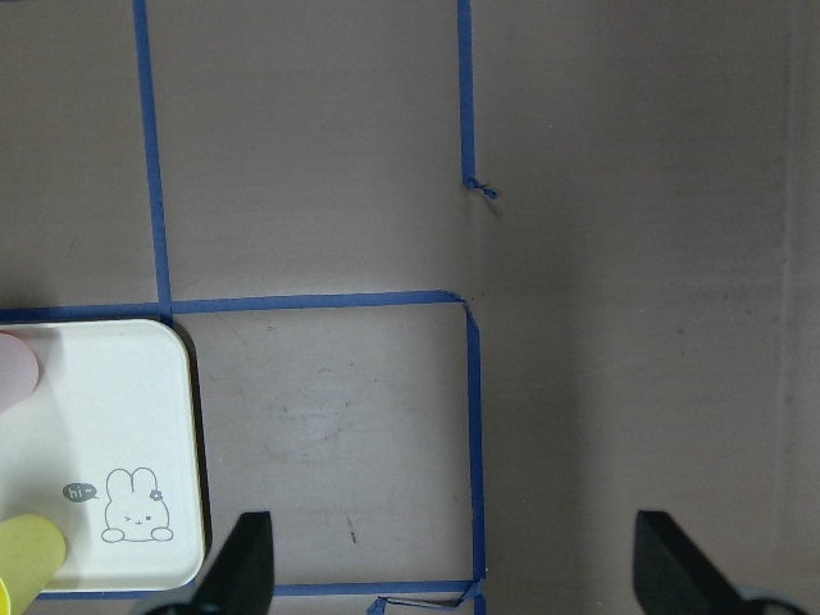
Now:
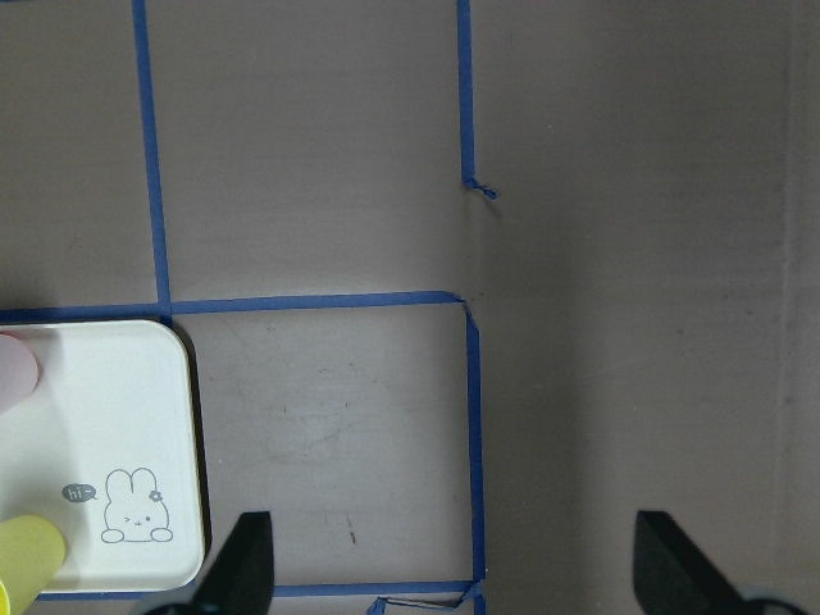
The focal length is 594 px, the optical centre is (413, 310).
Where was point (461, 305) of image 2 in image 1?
[462, 305]
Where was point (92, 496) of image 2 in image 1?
[93, 495]
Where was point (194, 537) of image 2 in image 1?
[194, 536]
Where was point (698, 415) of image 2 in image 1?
[698, 415]
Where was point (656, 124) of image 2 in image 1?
[656, 124]
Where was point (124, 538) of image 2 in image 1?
[125, 538]
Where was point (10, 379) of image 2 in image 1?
[11, 378]
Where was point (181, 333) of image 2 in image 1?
[181, 332]
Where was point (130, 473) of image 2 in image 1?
[130, 472]
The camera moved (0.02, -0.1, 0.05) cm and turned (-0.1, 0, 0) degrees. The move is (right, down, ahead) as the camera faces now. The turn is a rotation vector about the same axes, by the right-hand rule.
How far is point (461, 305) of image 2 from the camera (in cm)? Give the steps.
Same point in image 1: (462, 305)
Lens distortion: small
Without the rotation = (462, 305) rotated by (0.1, 0, 0) degrees = (462, 304)
Disparity in x = 462 - 461 = 1 px, too small to triangulate
Estimated depth ≈ 46.0 cm
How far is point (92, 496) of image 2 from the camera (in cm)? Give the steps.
Same point in image 1: (93, 495)
Lens distortion: small
Without the rotation = (93, 495) rotated by (0.1, 0, 0) degrees = (93, 494)
Disparity in y = 494 - 496 = -2 px, too small to triangulate
Estimated depth ≈ 48.3 cm
